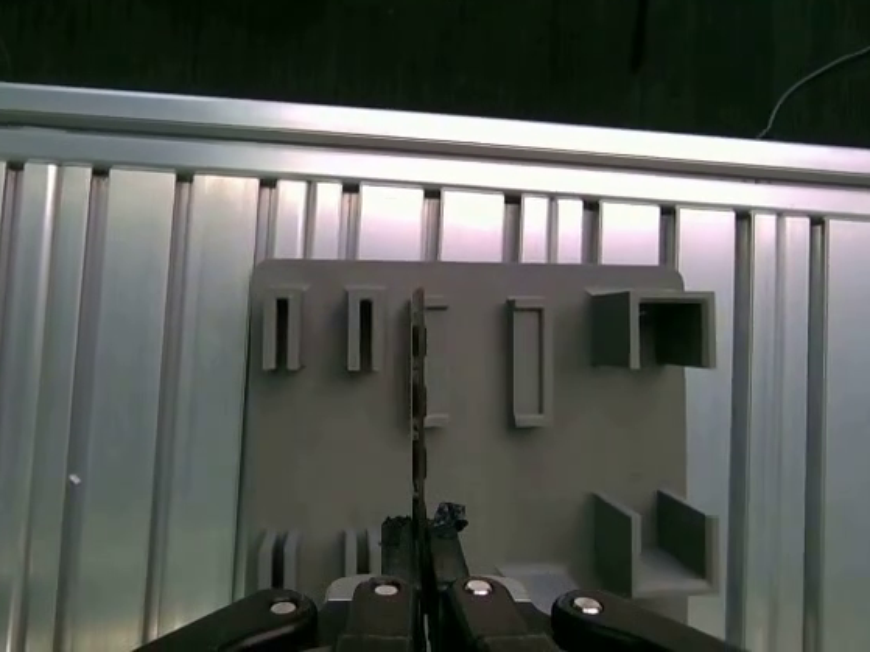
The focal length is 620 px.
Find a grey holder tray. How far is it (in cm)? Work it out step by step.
Pixel: (556, 380)
Endpoints: (247, 429), (684, 437)
Size in pixels = sqrt((684 - 247)^2 + (437 - 429)^2) = 437 px
Actual size: about 20.7 cm
Depth = focal length * actual size / size in pixels = 620 * 20.7 / 437 = 29.4 cm
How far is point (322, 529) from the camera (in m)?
0.28
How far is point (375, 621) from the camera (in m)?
0.10
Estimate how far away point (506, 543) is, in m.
0.29
